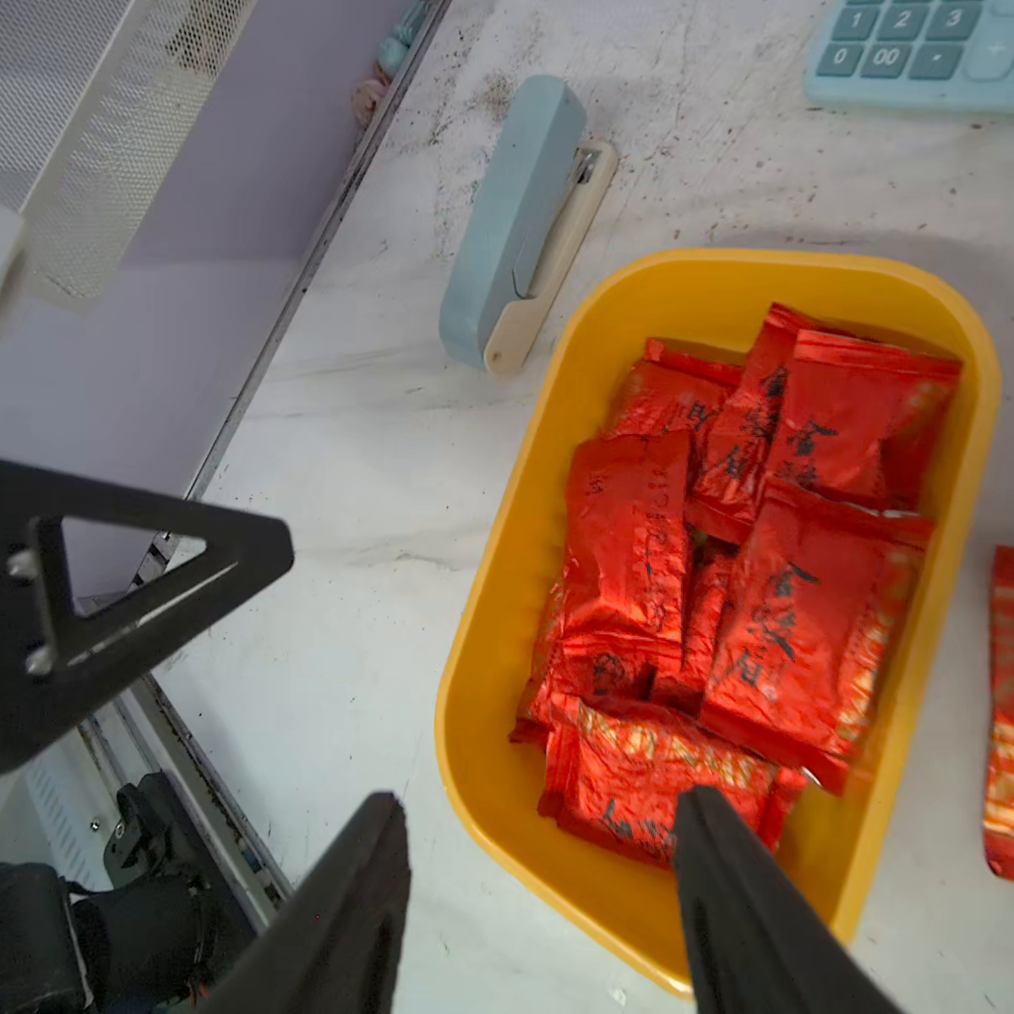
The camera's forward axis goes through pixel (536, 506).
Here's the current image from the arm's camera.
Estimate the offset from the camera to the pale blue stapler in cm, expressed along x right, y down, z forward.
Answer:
(0.7, -16.3, 31.3)
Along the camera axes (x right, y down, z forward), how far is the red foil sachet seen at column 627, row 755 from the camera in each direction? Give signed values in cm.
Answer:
(3.6, 9.6, 22.5)
